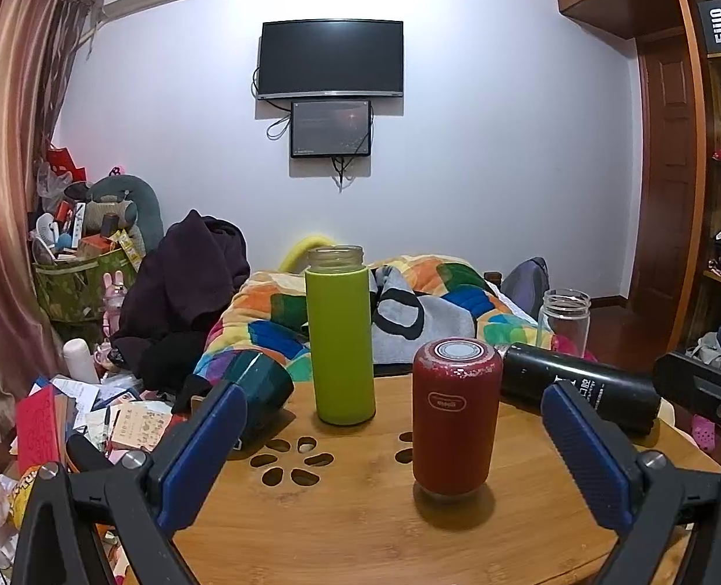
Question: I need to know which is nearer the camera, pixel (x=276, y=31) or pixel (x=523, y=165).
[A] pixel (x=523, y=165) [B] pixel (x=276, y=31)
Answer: B

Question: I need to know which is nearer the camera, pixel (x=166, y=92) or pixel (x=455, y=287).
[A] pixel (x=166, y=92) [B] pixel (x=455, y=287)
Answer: B

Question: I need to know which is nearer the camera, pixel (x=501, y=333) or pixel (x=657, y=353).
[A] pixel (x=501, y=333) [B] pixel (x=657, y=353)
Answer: A

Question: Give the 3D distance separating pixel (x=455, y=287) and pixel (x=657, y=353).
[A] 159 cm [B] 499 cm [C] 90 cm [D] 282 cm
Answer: A

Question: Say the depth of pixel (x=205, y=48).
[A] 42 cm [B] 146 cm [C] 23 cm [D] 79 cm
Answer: B

